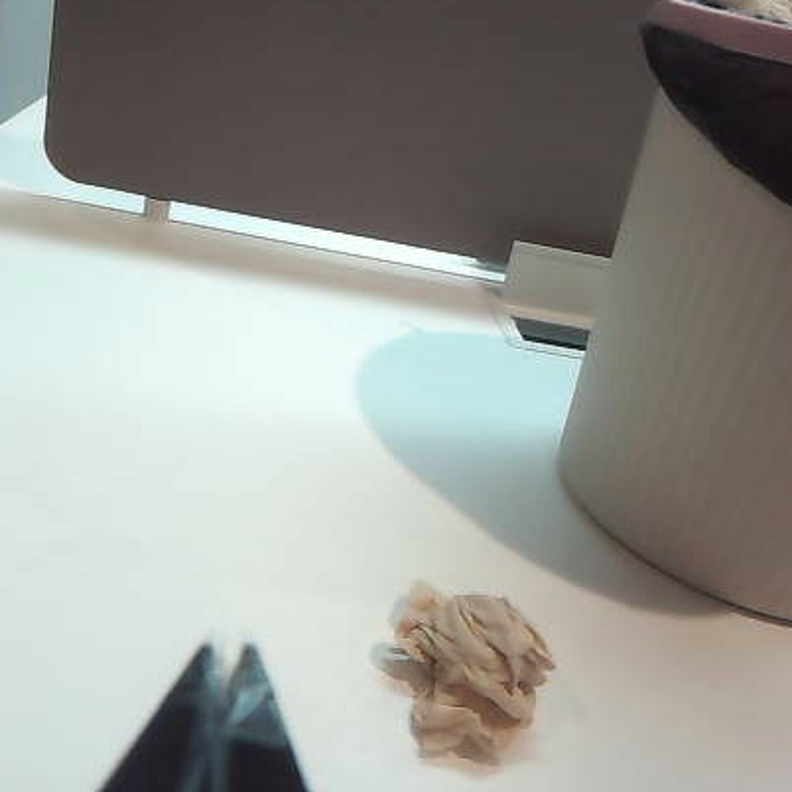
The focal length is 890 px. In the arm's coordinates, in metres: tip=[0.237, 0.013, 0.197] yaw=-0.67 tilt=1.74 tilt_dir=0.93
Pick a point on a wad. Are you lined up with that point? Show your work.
Wad: pixel (467, 670)
Spot straight below the gripper: below the image
Error right in the image ≈ 0.096 m
Error up in the image ≈ 0.192 m
Image right, in the arm's axes = (cos(yaw), sin(yaw)) = (cos(-0.67), sin(-0.67)) = (0.784, -0.621)
Image up, in the arm's axes = (-sin(yaw), cos(yaw)) = (0.621, 0.784)
Move = error right × image right + error up × image up = 0.096 × (0.784, -0.621) + 0.192 × (0.621, 0.784) = (0.194, 0.091) m
Goal = tip + move = (0.237, 0.013) + (0.194, 0.091) = (0.431, 0.104) m
Length of the move = √(0.194² + 0.091²) = 0.214 m
Lined up (within 0.02 m)? 0.214 ≥ 0.02, so no
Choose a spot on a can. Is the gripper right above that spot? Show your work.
Can: pixel (755, 357)
Spot straight below the gripper: below the image
Error right in the image ≈ 0.213 m
Error up in the image ≈ 0.293 m
Image right, in the arm's axes = (cos(yaw), sin(yaw)) = (cos(-0.67), sin(-0.67)) = (0.784, -0.621)
Image up, in the arm's axes = (-sin(yaw), cos(yaw)) = (0.621, 0.784)
Move = error right × image right + error up × image up = 0.213 × (0.784, -0.621) + 0.293 × (0.621, 0.784) = (0.349, 0.097) m
Goal = tip + move = (0.237, 0.013) + (0.349, 0.097) = (0.586, 0.110) m
Length of the move = √(0.349² + 0.097²) = 0.362 m
Lined up (within 0.02 m)? 0.362 ≥ 0.02, so no
